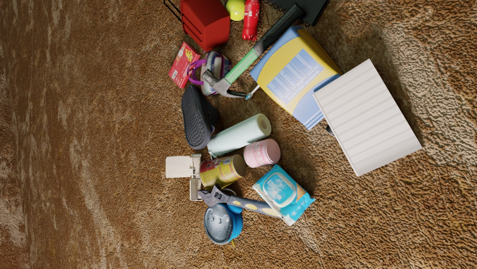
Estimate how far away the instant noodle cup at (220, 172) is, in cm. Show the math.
Edge pixels: (200, 176), (246, 167)
Physical size across the view ≈ 13.5 cm
Size in the image = √((246 − 200)² + (176 − 167)²) = 47 px
Focal length ≈ 340 px
Depth = focal length × physical size ÷ size in the image = 340 × 13.5 ÷ 47 = 97.7 cm
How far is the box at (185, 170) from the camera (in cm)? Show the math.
Edge pixels: (192, 153), (192, 201)
Physical size across the view ≈ 14.2 cm
Size in the image = 201 − 153 = 48 px
Depth = focal length × physical size ÷ size in the image = 340 × 14.2 ÷ 48 = 100.6 cm
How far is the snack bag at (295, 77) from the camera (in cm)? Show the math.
Edge pixels: (258, 61), (323, 118)
Physical size across the view ≈ 20.7 cm
Size in the image = √((323 − 258)² + (118 − 61)²) = 86 px
Depth = focal length × physical size ÷ size in the image = 340 × 20.7 ÷ 86 = 81.8 cm
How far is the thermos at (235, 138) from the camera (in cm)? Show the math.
Edge pixels: (207, 148), (269, 122)
Physical size across the view ≈ 19.2 cm
Size in the image = √((269 − 207)² + (148 − 122)²) = 67 px
Depth = focal length × physical size ÷ size in the image = 340 × 19.2 ÷ 67 = 97.4 cm
